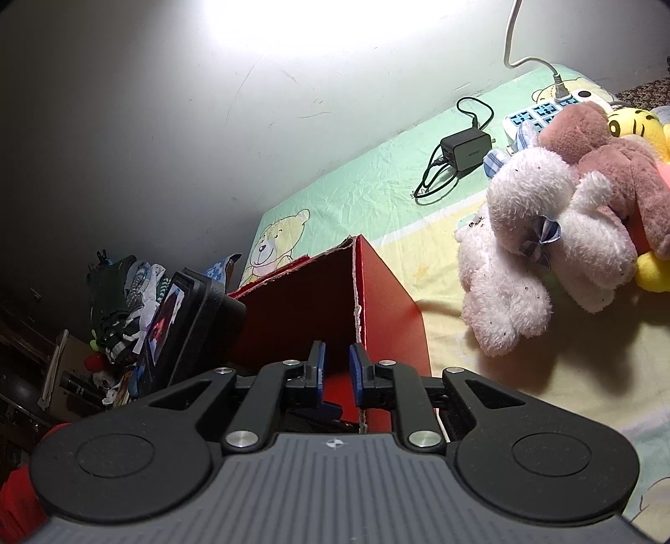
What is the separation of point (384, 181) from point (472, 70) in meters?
0.296

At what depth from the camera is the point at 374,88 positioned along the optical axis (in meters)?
0.517

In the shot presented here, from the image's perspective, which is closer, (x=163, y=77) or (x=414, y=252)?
(x=414, y=252)

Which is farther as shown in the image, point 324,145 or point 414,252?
point 324,145

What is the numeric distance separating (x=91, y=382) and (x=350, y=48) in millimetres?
1244

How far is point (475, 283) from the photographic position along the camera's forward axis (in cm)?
23.5

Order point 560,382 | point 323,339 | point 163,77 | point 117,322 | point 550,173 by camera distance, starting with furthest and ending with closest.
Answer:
point 117,322 → point 163,77 → point 323,339 → point 560,382 → point 550,173

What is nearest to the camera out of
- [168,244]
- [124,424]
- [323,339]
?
[124,424]

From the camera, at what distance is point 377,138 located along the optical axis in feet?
1.956

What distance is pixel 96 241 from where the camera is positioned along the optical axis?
0.827 meters

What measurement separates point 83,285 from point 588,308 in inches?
59.76

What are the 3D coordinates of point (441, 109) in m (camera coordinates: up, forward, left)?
(0.323, 0.536, -0.207)

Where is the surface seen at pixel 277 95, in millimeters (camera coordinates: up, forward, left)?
(344, 530, 115)

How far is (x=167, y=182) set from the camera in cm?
67.8

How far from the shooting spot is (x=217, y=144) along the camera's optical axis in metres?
0.608

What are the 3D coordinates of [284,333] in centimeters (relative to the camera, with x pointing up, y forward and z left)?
(-6.9, 34.3, 5.8)

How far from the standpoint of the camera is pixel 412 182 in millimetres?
466

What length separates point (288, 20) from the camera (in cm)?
41.6

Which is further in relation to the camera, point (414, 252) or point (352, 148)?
point (352, 148)

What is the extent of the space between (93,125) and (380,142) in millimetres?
707

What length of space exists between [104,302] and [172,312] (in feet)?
2.454

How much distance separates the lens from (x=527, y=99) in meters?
0.406

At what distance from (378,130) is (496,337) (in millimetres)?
505
